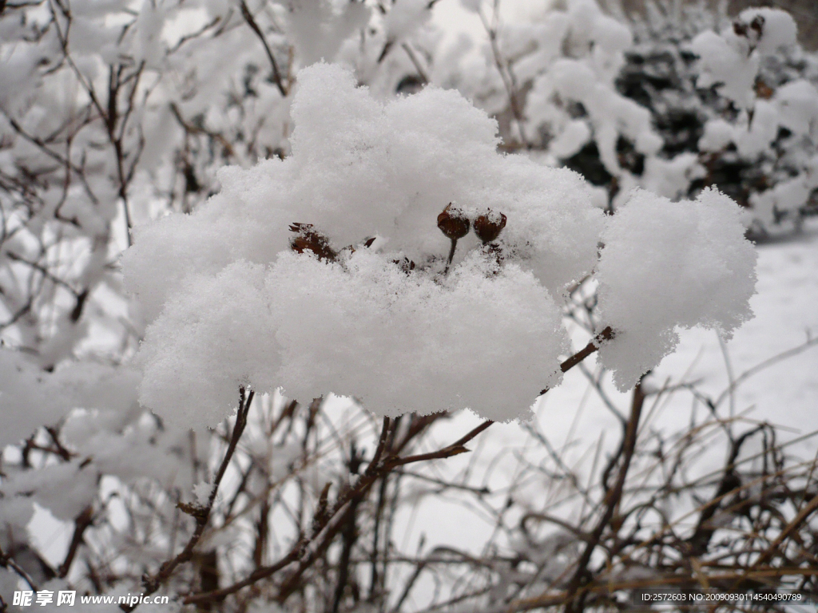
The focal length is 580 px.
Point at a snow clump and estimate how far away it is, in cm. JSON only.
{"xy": [387, 265], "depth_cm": 12.9}
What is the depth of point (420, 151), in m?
0.135
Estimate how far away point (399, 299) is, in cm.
12.2
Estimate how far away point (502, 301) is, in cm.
11.8
